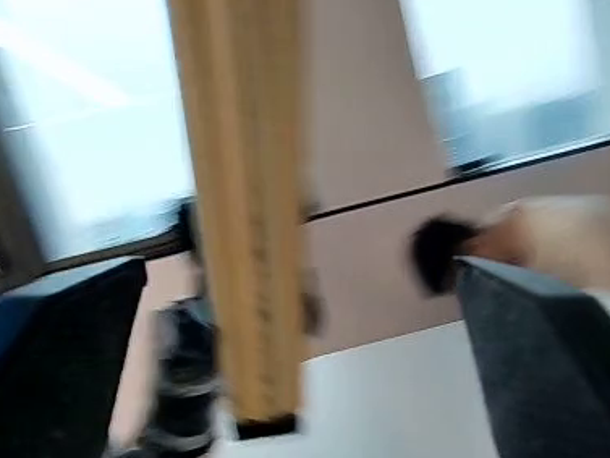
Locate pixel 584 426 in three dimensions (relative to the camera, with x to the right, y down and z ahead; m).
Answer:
(0.036, 0.025, 0.061)

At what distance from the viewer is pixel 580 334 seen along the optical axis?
6.5cm

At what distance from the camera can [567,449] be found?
0.064m

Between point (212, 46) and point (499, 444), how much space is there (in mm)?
96

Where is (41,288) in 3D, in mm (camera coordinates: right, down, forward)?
(-40, 9, 76)

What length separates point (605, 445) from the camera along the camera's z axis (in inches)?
2.28

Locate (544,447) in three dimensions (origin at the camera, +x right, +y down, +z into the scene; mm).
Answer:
(35, 31, 69)

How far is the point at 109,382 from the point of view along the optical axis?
0.084 meters

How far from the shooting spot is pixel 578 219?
3.352 feet

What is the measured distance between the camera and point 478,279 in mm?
89

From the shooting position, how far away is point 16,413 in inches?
2.43

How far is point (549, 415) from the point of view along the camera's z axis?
6.8 cm

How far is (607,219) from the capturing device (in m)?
1.016
